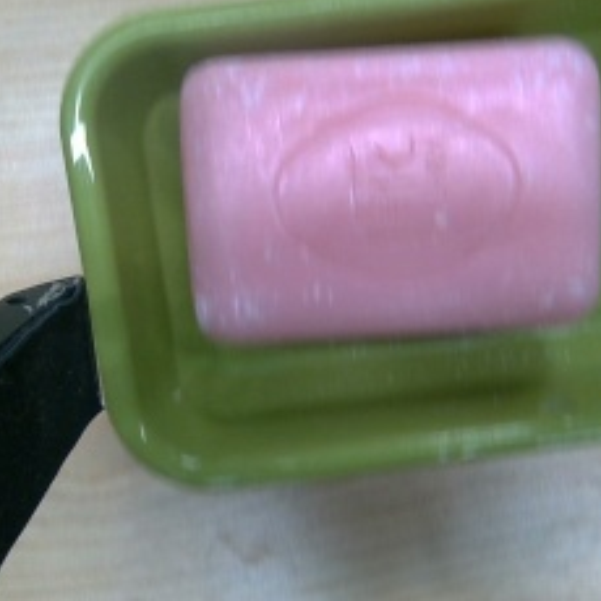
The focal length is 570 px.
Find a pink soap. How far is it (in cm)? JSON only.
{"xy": [390, 165], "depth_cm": 9.8}
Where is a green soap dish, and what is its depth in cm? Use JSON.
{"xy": [233, 414], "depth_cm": 12.5}
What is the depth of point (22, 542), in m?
0.15
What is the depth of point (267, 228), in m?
0.10
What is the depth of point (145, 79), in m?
0.11
